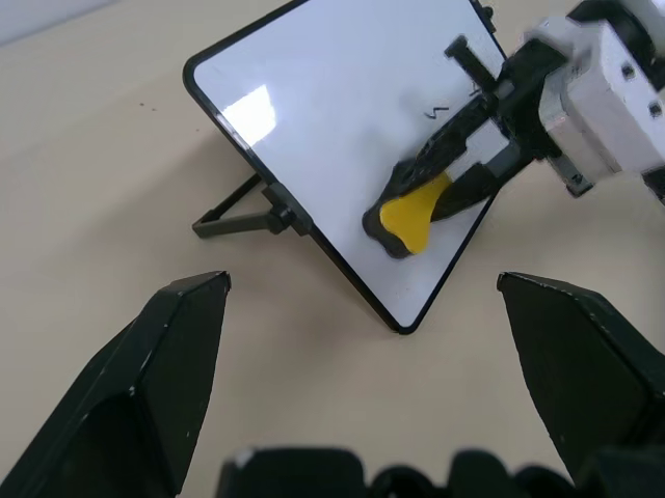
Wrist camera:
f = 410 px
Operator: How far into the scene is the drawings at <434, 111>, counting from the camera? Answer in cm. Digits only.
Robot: 26.4
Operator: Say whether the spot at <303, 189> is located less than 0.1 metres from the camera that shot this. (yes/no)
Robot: No
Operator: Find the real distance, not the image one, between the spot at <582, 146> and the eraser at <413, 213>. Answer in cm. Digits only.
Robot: 8.7
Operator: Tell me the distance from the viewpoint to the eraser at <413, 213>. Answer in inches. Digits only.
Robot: 9.0
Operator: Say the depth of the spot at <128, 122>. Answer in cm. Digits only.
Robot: 27.9
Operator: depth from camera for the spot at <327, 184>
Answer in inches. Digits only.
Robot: 8.3
